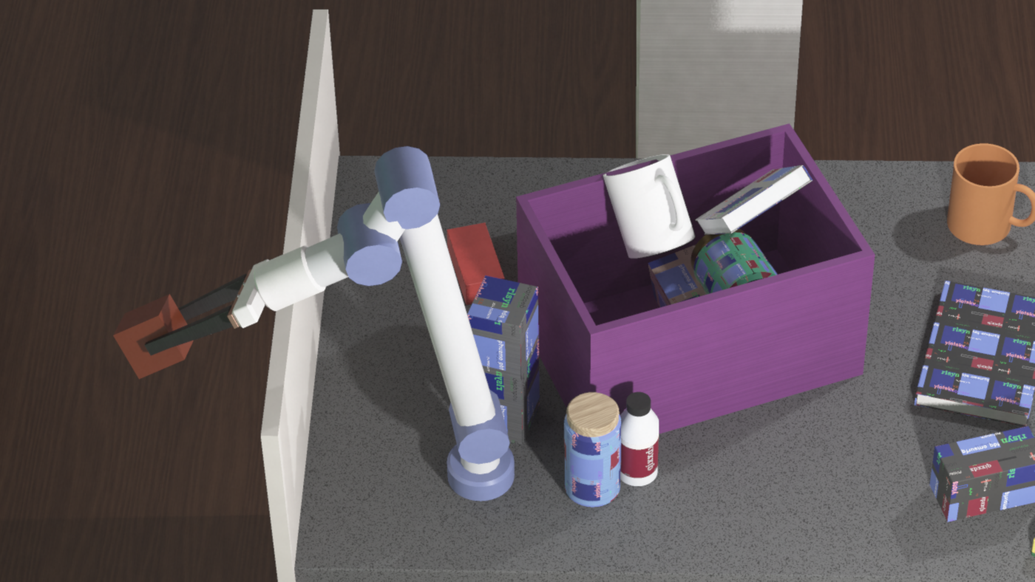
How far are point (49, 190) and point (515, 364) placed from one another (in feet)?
5.979

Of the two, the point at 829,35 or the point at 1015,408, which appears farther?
the point at 829,35

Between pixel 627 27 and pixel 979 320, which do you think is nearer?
pixel 979 320

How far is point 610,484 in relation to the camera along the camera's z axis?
3640 millimetres

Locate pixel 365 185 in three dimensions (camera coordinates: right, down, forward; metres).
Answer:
(-0.211, -0.147, 4.082)

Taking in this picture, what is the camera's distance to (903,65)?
543.5 cm

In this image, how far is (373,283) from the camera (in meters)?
3.338

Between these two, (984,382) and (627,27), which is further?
(627,27)

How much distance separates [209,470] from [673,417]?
1.251m

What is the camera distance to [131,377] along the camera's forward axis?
16.123 feet

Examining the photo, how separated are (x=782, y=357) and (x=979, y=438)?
272 mm

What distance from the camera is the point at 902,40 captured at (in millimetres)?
5484

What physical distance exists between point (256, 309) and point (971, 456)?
0.919 meters

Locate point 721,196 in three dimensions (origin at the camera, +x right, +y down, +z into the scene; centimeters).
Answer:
(26.8, -12.4, 386.4)

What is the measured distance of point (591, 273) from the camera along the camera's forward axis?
387.6 cm

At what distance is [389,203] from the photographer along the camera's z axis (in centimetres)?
329.0

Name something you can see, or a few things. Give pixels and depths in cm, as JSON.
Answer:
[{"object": "jar", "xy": [592, 450], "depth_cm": 358.3}, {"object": "mug", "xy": [985, 195], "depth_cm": 391.4}]

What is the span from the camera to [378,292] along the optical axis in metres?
3.935
